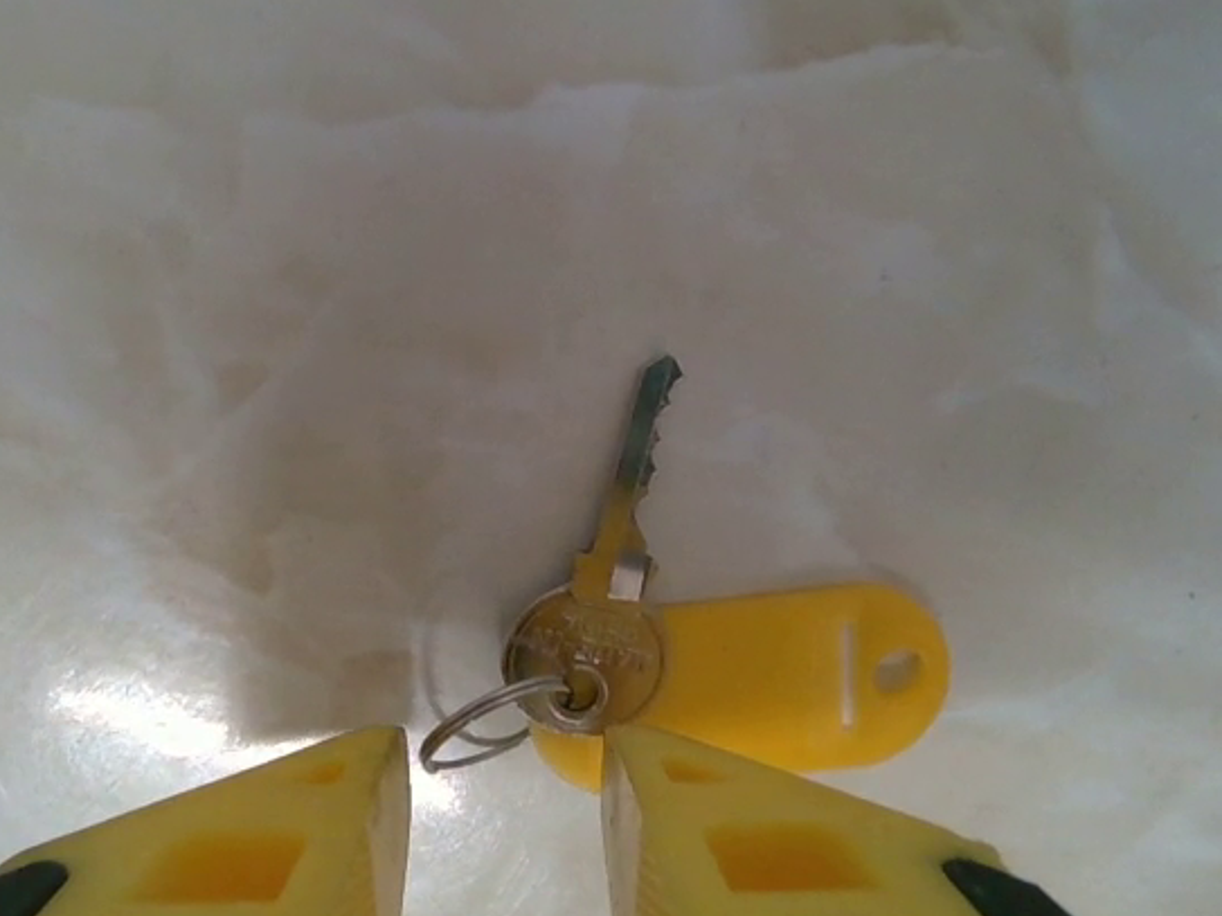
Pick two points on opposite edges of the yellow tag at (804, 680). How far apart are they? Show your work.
Real span ≈ 3.5 cm
Edge pixels: (655, 697), (948, 664)
Span in pixels = sqrt((948 - 655)^2 + (697 - 664)^2) = 295 px
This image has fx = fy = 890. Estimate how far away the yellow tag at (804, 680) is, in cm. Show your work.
Distance = focal length * real span / span in pixels = 890 * 3.5 / 295 = 10.6 cm
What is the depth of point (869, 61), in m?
0.087
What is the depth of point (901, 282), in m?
0.093
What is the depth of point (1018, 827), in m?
0.113
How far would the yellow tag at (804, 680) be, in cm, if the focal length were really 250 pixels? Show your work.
Distance = focal length * real span / span in pixels = 250 * 3.5 / 295 = 3.0 cm
